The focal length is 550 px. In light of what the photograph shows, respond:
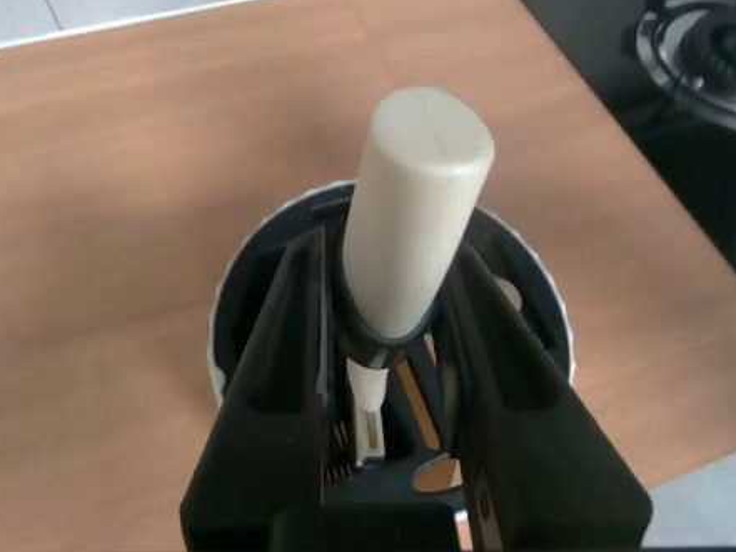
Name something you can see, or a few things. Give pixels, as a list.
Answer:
- cream-handled utensil (416, 184)

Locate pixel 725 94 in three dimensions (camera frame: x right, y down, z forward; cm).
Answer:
(36.5, -18.6, 56.7)

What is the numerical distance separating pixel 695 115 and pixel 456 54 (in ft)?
0.812

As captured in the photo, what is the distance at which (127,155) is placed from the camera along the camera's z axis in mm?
451

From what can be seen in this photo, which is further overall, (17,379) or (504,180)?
(504,180)

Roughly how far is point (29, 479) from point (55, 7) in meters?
0.438

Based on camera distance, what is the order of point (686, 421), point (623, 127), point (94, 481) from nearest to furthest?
point (94, 481), point (686, 421), point (623, 127)

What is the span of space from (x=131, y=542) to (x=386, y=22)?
0.518 metres

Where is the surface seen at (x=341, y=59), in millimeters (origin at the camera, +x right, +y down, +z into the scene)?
(-26, -213, 532)

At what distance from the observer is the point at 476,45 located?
0.569m

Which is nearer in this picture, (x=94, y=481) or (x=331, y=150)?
(x=94, y=481)

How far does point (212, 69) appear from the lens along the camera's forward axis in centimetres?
50.5

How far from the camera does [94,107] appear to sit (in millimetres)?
470

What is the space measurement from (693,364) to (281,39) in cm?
46.9

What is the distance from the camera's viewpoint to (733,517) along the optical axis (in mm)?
1154

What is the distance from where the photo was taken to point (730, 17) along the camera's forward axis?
623 mm

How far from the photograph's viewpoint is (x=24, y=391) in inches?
14.05

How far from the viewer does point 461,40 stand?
0.570m
